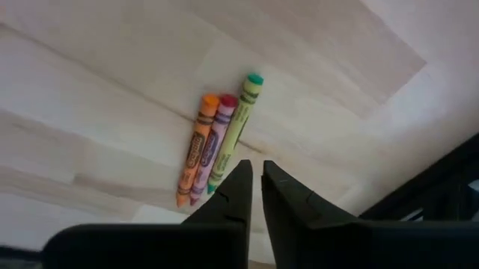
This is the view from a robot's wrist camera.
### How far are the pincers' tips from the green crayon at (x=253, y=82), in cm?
~4.5 centimetres

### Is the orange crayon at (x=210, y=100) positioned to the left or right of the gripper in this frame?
left

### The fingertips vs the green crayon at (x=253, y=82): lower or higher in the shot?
lower

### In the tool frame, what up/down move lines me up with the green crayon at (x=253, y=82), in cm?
up: 3.6 centimetres

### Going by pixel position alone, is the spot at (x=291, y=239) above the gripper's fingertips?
no

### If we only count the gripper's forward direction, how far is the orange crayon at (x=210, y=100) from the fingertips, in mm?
~27 millimetres

